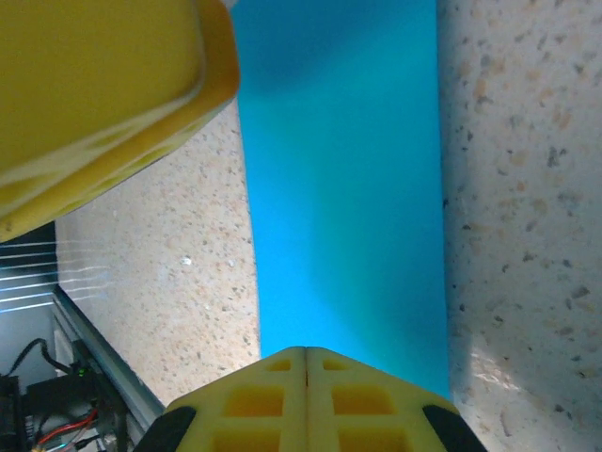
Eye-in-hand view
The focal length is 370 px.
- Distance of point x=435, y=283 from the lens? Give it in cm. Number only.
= 10.8
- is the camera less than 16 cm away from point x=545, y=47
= yes
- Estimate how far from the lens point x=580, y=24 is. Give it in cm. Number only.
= 7.9
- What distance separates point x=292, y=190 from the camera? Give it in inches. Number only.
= 6.0
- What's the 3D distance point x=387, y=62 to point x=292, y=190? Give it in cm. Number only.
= 6.1
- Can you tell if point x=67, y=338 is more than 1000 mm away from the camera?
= no
